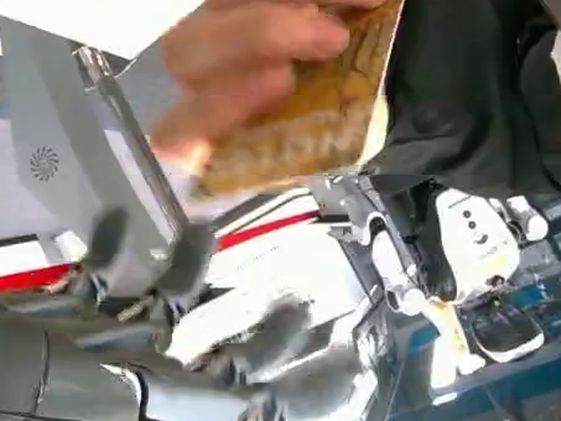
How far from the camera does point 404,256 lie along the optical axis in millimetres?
1930

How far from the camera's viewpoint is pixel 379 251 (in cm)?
193.9

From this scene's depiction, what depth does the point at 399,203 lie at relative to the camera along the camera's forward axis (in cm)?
196.1

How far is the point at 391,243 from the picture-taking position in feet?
6.29

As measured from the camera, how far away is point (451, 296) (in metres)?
1.92

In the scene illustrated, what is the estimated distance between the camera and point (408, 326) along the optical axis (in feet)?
17.54
